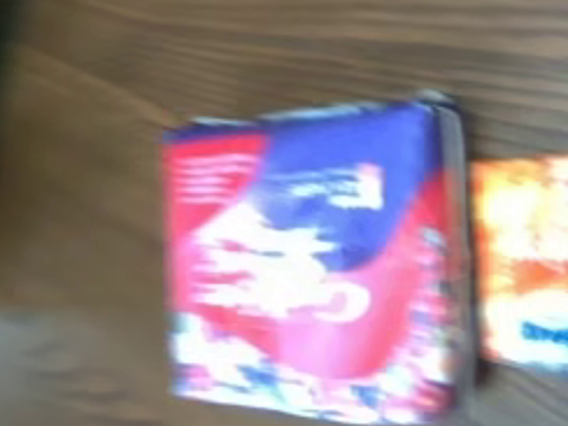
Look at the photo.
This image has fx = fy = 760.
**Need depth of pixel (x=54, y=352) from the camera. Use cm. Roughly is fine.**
About 47 cm.

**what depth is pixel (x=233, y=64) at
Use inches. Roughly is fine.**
About 16 in.

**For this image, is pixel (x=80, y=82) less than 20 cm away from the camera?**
No.

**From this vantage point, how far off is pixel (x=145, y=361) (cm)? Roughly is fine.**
About 42 cm.

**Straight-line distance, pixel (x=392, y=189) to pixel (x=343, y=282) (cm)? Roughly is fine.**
About 4 cm.

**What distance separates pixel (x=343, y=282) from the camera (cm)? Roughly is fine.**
About 29 cm.

